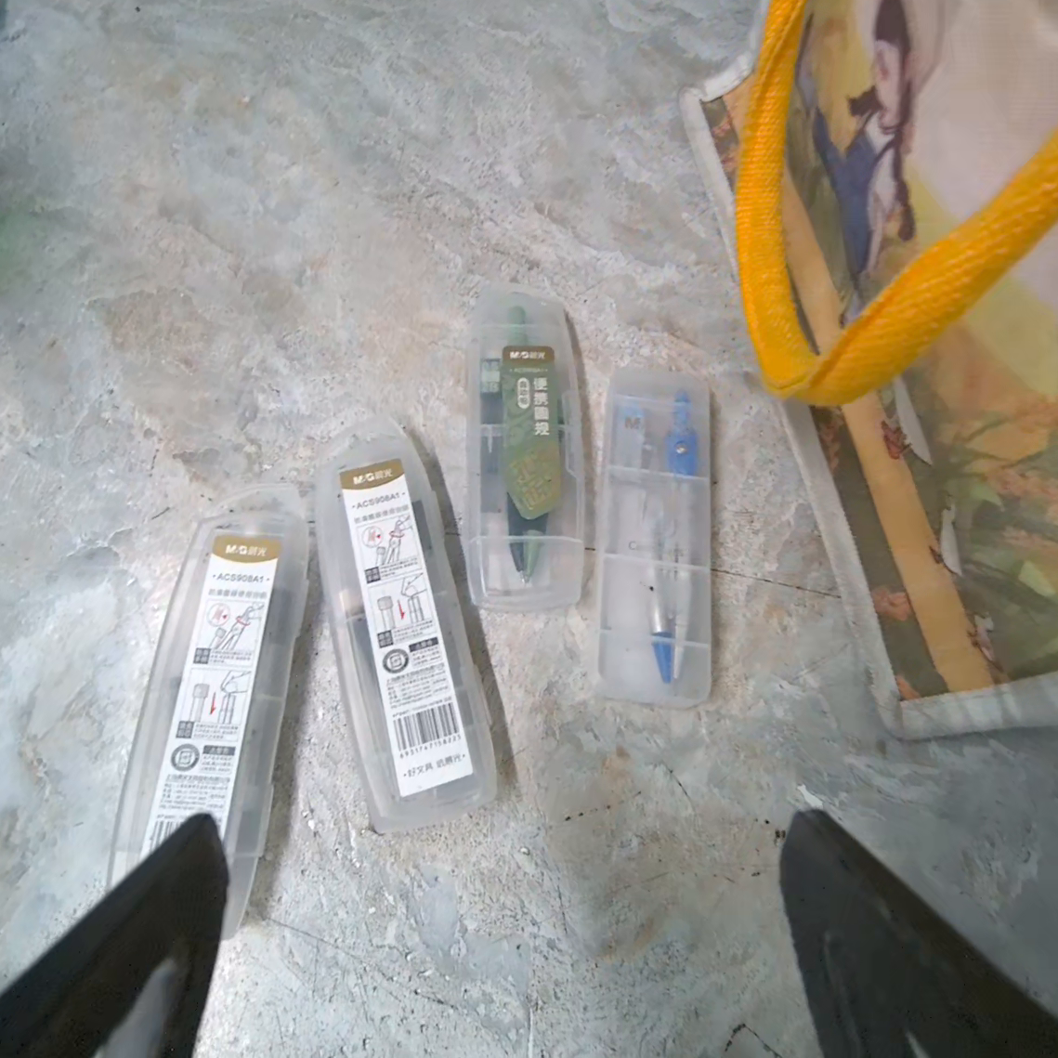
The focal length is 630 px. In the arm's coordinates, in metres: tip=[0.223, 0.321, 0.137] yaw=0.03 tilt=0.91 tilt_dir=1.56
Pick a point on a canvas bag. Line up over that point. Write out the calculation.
Canvas bag: at (1052, 177)
Spot straight below the gripper: (471, 833)
Offset right in the image ≈ 0.101 m
Offset up in the image ≈ 0.105 m
Image right, in the arm's axes = (cos(yaw), sin(yaw)) = (cos(0.03), sin(0.03)) = (1.000, 0.030)
Image up, in the arm's axes = (-sin(yaw), cos(yaw)) = (-0.030, 1.000)
Move = offset right · image right + offset up · image up = 0.101 · (1.000, 0.030) + 0.105 · (-0.030, 1.000) = (0.098, 0.108) m
New position = tip + move = (0.223, 0.321) + (0.098, 0.108) = (0.321, 0.429) m
Length of the move = √(0.098² + 0.108²) = 0.146 m
Lined up before moving (within 0.02 m)? 0.146 ≥ 0.02, so no
